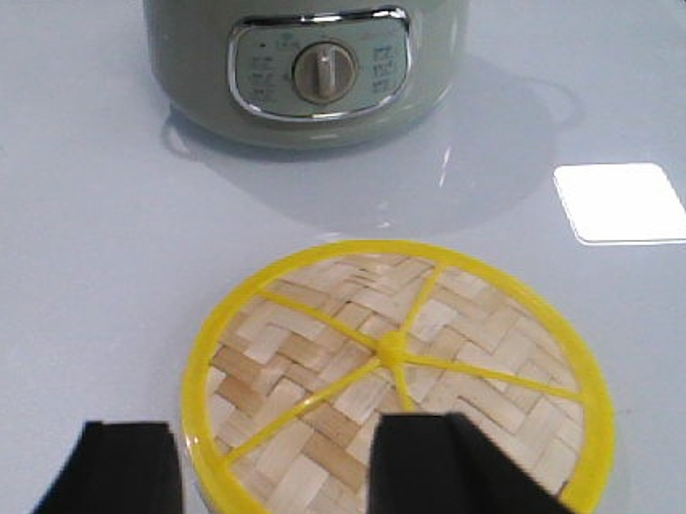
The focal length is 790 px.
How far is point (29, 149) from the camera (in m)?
0.612
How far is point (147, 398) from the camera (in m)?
0.441
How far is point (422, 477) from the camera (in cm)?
9.4
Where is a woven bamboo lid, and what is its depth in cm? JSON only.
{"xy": [353, 331], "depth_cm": 42.1}
